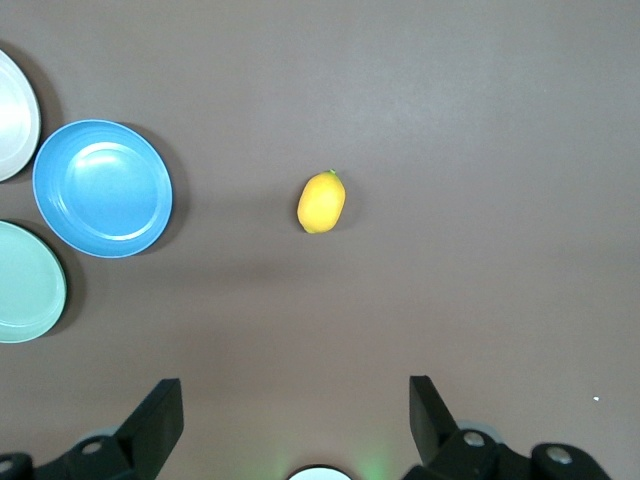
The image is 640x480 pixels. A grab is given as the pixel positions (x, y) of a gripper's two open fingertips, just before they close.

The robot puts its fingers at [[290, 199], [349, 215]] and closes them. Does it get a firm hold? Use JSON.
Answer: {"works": true}

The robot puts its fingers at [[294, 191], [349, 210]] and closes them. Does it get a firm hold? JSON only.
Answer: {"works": true}

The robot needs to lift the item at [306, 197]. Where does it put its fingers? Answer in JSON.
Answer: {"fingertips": [[294, 194], [348, 210]]}

